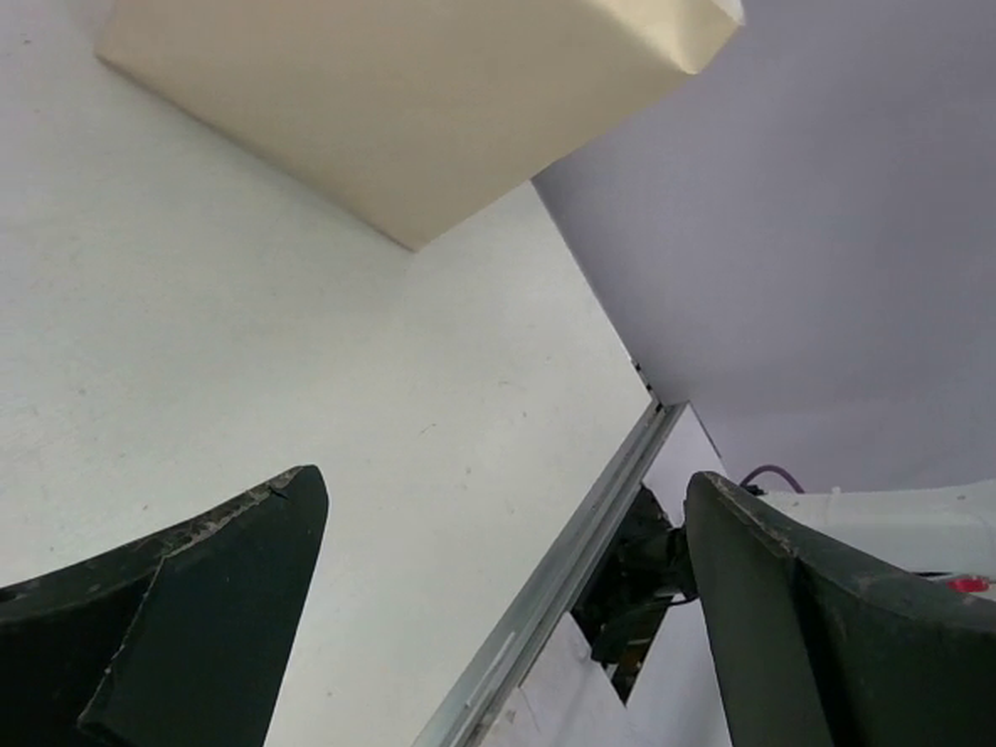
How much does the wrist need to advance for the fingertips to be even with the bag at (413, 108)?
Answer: Around 34.4 cm to go.
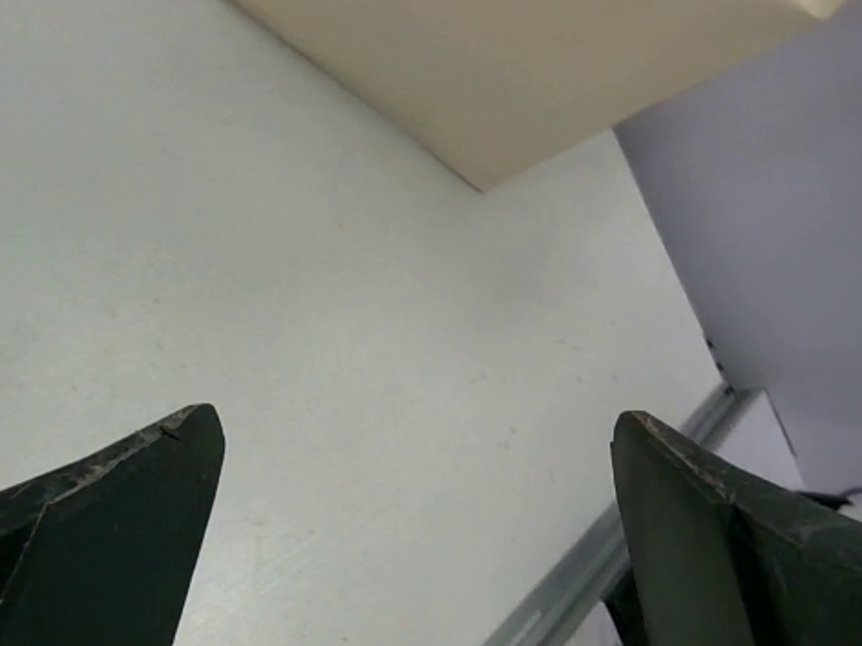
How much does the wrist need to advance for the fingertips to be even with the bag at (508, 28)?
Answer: Around 34.5 cm to go.
